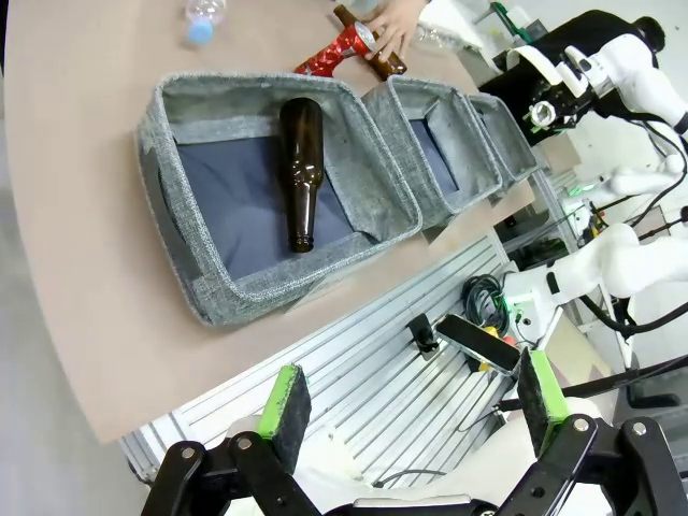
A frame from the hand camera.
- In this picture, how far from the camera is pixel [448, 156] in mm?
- Estimated at 740 mm.
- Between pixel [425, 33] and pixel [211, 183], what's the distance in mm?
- 781 mm
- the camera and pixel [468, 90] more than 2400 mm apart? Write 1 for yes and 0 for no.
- 0
